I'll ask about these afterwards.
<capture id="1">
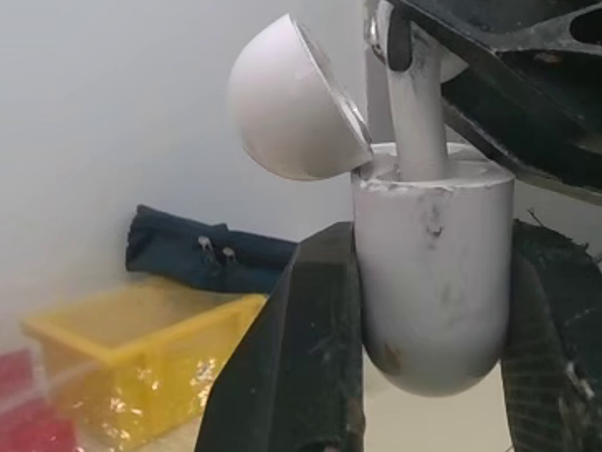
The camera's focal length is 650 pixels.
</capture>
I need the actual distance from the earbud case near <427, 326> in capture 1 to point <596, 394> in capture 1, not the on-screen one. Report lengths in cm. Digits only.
2.3

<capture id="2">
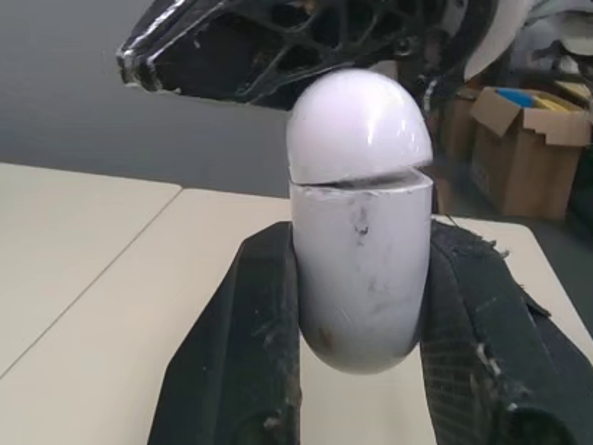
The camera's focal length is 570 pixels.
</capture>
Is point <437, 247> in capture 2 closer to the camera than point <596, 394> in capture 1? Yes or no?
No

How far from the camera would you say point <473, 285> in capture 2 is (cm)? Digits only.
7.2

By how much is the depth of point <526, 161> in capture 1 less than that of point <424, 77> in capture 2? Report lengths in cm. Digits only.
5.1

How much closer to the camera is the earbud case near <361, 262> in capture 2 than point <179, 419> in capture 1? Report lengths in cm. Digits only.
40.0

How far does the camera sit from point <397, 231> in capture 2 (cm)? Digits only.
7.5

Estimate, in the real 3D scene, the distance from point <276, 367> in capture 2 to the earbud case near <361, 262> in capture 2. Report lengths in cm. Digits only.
2.0

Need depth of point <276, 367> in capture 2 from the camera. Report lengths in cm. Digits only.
6.3

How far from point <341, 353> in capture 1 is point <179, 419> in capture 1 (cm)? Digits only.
43.7

